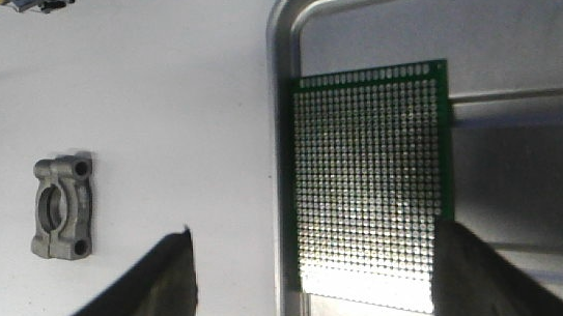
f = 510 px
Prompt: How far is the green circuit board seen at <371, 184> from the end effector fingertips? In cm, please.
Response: 6.1 centimetres

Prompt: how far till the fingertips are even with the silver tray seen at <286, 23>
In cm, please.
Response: 9.5 centimetres

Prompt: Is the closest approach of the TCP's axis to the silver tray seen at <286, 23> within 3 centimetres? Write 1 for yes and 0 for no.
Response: 0

